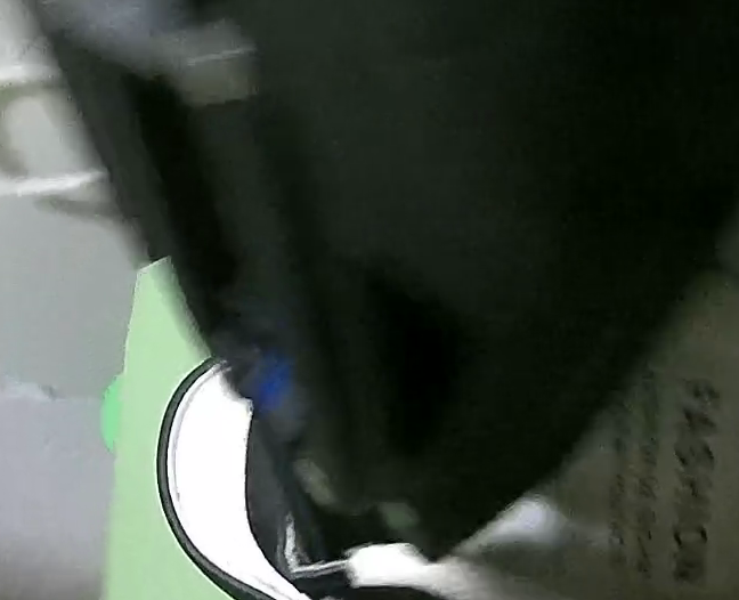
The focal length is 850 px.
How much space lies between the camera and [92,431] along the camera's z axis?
1.633 ft

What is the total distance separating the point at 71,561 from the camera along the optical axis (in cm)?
52.6

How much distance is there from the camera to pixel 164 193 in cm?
12.1

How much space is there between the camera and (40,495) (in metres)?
0.492

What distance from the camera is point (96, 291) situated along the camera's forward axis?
18.11 inches

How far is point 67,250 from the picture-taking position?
44.0 centimetres

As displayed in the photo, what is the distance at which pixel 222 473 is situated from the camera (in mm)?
201

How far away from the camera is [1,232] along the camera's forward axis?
1.351 ft

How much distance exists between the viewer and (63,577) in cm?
52.7
